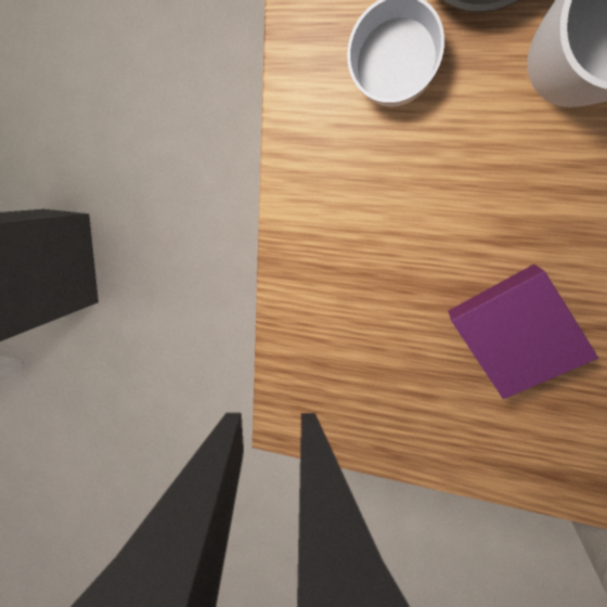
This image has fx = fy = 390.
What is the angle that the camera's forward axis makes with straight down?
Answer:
22°
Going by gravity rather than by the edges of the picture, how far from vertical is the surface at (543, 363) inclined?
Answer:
90°
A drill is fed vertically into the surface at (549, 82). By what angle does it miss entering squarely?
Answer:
88°
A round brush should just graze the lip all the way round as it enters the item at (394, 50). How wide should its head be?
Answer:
7.0 cm
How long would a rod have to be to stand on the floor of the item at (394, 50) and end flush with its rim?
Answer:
3.4 cm
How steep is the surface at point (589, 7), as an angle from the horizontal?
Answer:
0°
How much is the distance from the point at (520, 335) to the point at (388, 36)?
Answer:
28.6 cm
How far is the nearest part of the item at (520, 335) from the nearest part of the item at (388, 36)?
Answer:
18.2 cm
